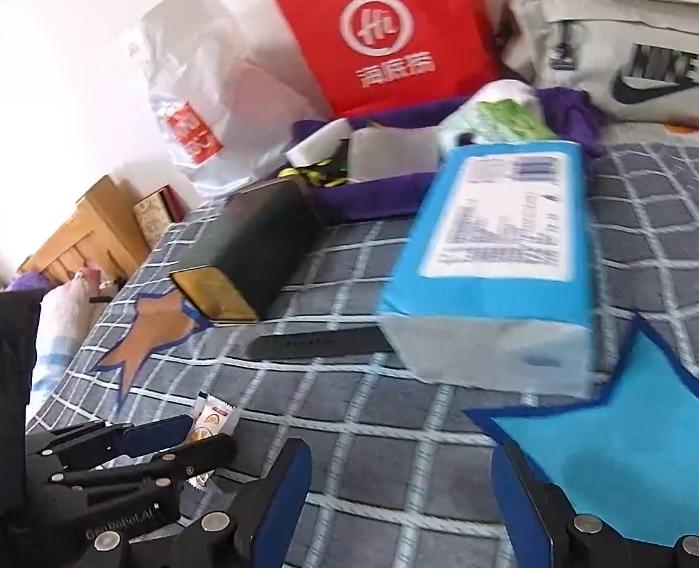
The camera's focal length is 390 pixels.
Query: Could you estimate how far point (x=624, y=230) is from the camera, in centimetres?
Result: Roughly 21.2 cm
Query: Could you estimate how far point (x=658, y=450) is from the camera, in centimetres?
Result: Roughly 11.0 cm
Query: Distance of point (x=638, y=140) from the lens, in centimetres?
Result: Roughly 29.3 cm
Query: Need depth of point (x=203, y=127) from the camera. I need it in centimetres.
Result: Roughly 48.7 cm
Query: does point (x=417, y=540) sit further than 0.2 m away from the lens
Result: Nope
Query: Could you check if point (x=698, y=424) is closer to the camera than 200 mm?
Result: Yep
